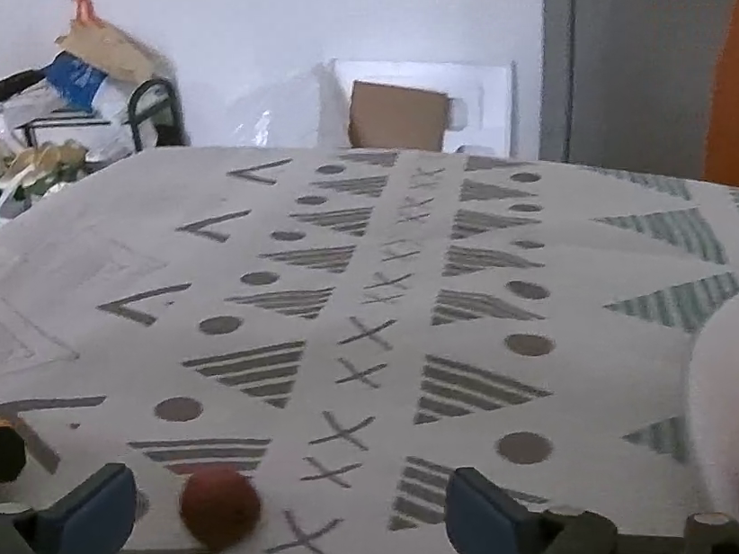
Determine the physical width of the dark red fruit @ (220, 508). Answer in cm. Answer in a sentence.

The width across the dark red fruit @ (220, 508) works out to 2.4 centimetres.

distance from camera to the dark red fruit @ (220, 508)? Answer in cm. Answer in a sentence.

The dark red fruit @ (220, 508) appears at a camera distance of 19.1 centimetres.

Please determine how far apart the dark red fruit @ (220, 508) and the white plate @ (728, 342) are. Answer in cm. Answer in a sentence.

The distance of the dark red fruit @ (220, 508) from the white plate @ (728, 342) is about 17.7 centimetres.

